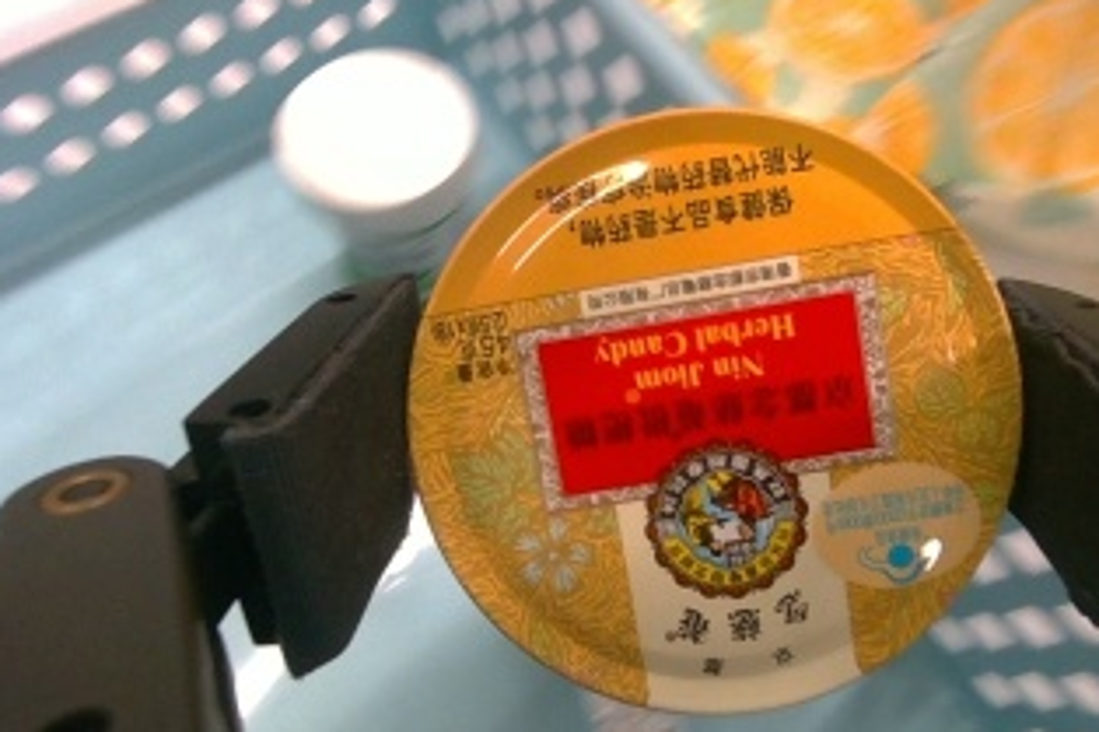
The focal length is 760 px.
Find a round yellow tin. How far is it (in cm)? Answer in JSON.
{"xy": [715, 387], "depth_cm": 7.6}
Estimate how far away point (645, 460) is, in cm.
7.7
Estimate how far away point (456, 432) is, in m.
0.077
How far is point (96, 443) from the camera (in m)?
0.188
